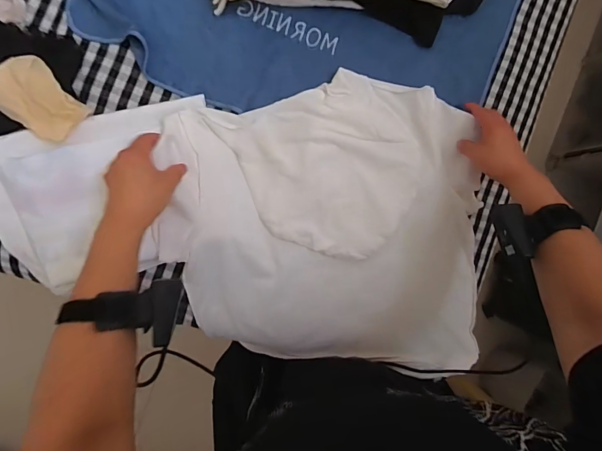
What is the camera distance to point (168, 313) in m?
0.411

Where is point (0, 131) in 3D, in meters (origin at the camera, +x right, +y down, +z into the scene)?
(-0.393, -0.125, 0.509)

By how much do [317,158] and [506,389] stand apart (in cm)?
115.2

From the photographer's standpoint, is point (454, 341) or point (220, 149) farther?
point (454, 341)

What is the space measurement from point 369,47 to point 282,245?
0.336 metres

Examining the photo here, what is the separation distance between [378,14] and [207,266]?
18.28 inches

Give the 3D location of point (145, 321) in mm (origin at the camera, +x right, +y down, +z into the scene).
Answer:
(-160, 100, 391)

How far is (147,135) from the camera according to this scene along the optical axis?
0.458 metres

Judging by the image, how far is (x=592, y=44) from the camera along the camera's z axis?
135.8 centimetres

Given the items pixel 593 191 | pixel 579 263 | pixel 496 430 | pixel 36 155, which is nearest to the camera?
pixel 496 430

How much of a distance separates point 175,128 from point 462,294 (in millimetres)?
523

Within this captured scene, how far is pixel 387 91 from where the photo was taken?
1.746 ft

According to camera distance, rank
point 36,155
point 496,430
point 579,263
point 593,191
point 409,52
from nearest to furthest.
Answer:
point 496,430, point 579,263, point 36,155, point 409,52, point 593,191

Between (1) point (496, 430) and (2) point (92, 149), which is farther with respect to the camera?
(2) point (92, 149)

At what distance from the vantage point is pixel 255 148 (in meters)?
0.524

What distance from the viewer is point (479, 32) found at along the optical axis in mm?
556

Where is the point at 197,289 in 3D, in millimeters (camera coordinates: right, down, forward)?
(-147, 92, 534)

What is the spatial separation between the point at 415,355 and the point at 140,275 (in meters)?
0.442

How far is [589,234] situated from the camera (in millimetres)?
363

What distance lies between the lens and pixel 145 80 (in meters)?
0.541

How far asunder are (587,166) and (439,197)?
1058 mm

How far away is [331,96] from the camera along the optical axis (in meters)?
0.521
